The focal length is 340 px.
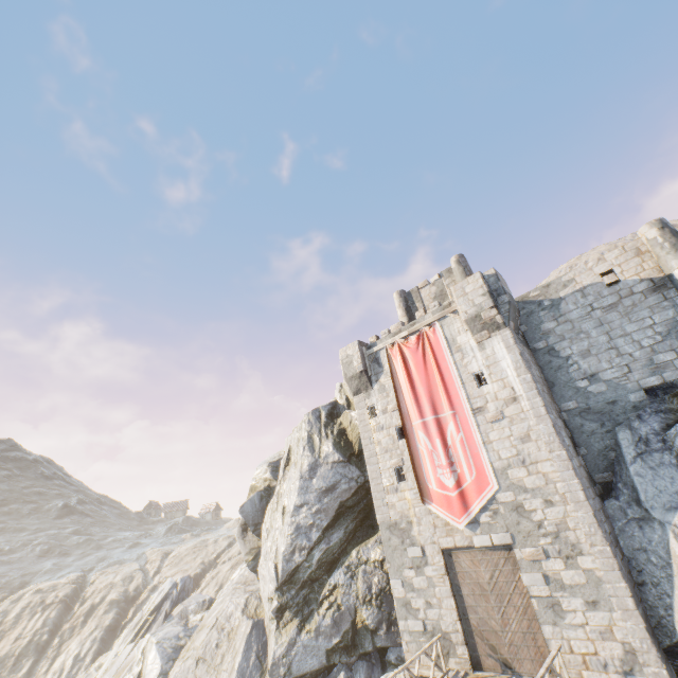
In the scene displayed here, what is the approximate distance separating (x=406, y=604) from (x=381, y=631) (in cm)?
319

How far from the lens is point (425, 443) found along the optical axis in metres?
15.6

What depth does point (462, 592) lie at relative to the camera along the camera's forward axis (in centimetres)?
1361

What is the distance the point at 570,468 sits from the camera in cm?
1201

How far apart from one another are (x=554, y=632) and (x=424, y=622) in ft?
16.5

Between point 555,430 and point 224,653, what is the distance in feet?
81.1

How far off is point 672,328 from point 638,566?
8.81 metres

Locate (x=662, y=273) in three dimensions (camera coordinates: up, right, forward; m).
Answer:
(2.67, 13.28, 13.91)

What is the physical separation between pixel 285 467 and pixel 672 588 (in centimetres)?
2034

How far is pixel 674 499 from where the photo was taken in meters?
11.0

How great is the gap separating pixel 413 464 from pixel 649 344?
10.9m

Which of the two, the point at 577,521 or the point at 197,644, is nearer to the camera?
the point at 577,521

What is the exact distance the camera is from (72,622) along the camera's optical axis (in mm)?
39000

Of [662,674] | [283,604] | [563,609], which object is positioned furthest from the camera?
[283,604]

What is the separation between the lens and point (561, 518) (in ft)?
39.0

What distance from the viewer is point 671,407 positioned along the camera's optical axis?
41.4 feet

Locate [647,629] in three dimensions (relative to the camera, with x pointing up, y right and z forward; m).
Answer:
(-8.50, 9.03, 9.91)

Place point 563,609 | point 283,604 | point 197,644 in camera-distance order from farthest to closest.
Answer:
point 197,644 → point 283,604 → point 563,609

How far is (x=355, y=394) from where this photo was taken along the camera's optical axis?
19391mm

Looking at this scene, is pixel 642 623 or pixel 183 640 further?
pixel 183 640

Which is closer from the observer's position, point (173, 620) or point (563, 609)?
point (563, 609)

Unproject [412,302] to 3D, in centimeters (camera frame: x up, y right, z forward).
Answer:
(265, 535, 2462)

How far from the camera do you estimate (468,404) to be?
15.0m
